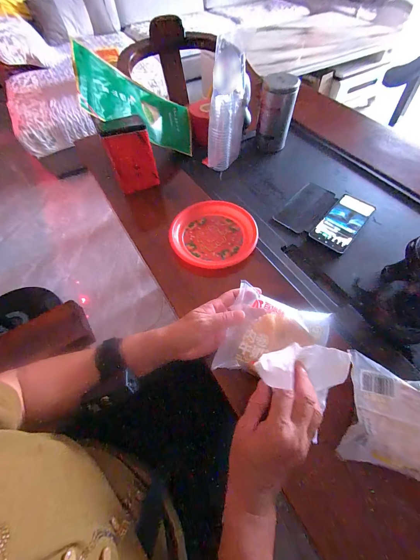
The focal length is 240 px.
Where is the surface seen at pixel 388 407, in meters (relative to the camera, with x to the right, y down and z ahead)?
(0.206, 0.147, 0.271)

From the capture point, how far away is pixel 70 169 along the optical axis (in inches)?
65.38

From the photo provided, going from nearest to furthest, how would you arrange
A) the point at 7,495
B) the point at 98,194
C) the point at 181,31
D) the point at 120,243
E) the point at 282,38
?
the point at 7,495 < the point at 181,31 < the point at 120,243 < the point at 98,194 < the point at 282,38

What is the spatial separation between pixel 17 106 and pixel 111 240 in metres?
1.05

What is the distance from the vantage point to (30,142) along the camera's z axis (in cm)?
148.8

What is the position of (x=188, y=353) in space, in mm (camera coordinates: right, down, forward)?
(-30, 104, 331)

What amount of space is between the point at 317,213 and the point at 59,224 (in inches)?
65.09

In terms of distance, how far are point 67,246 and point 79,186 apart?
1.524 ft

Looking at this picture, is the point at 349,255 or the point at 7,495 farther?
the point at 349,255

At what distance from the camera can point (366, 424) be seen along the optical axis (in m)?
0.28

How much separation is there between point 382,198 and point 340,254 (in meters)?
0.22

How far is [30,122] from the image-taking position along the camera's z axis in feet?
4.79

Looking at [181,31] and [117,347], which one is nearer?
[117,347]

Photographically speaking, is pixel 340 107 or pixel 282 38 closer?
pixel 340 107

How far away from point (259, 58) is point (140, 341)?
2416mm

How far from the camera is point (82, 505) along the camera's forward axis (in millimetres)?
222

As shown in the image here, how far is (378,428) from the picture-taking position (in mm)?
270

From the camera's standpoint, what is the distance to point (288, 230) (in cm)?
50.8

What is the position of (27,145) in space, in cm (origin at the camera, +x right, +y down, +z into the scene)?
(-113.8, -83.5, 146.5)

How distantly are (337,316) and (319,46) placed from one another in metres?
2.51

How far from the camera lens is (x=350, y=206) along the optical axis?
0.53 m

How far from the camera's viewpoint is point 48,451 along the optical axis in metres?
0.24

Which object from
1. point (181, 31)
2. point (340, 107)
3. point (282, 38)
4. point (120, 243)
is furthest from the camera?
point (282, 38)
